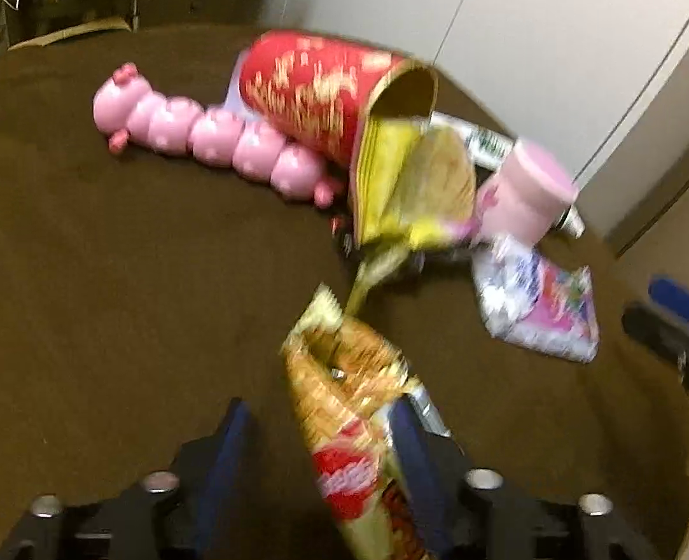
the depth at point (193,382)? The camera is 12.6cm from point (193,382).
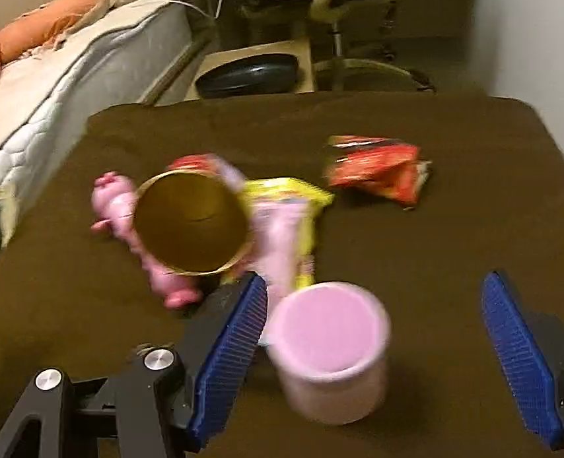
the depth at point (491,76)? The camera is 112.4cm from point (491,76).
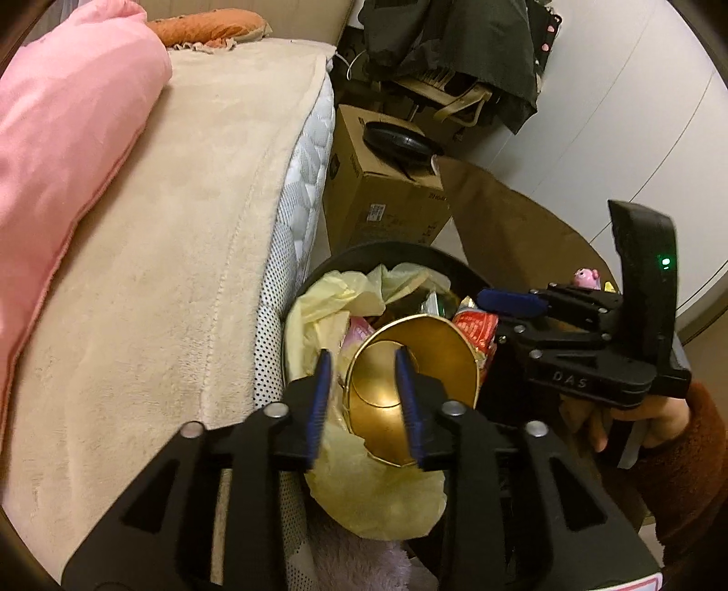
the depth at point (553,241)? The camera is 34.7cm from point (553,241).
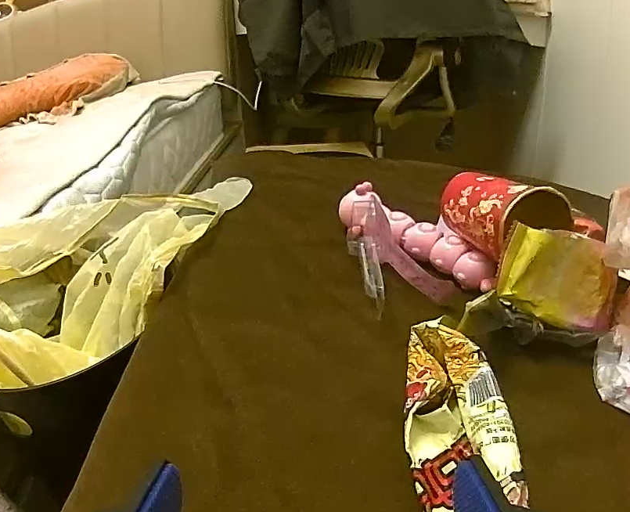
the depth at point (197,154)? The camera is 110.1cm from point (197,154).
